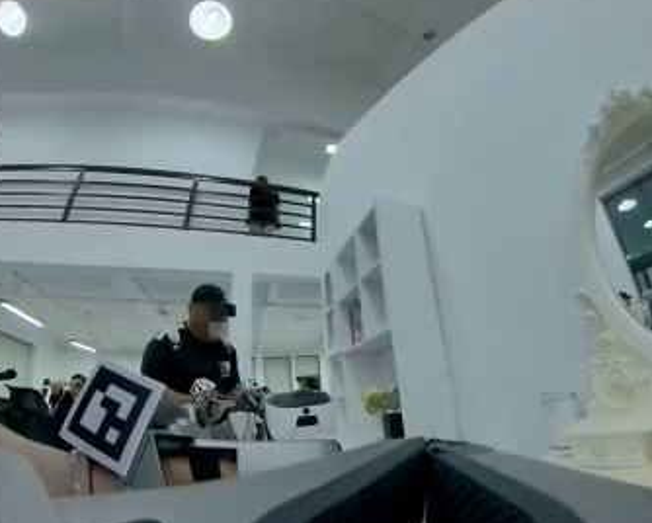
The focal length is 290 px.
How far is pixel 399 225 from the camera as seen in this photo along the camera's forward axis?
54.93 inches

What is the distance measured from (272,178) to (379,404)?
420.3 centimetres

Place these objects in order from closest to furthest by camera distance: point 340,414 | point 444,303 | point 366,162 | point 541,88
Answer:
1. point 541,88
2. point 444,303
3. point 340,414
4. point 366,162

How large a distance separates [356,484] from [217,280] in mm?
3676

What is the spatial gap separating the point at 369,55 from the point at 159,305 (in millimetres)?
4866

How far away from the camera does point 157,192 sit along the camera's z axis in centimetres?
381.3

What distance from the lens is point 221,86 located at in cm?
468.8

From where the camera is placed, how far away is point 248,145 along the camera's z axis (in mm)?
4777

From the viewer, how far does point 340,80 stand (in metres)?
4.68

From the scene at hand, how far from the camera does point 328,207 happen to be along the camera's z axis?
3.44 metres

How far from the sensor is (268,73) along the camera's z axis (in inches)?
181.13

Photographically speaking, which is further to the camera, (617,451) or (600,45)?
(600,45)

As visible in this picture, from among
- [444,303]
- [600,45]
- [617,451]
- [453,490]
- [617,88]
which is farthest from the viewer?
[444,303]

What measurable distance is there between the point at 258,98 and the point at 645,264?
5.57 m

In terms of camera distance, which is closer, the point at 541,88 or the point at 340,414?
the point at 541,88

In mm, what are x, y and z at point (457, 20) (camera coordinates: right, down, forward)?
(1614, -3602, 3396)

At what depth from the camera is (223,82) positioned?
4657 mm

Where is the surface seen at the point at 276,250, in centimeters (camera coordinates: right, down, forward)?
(-59.5, -13.0, 365.8)

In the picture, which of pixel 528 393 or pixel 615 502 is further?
pixel 528 393

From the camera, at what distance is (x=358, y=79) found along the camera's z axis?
4609 mm

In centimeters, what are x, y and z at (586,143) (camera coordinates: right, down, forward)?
(65.2, -34.2, 55.0)

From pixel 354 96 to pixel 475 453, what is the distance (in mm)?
5644

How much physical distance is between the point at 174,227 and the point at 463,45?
345.0 cm
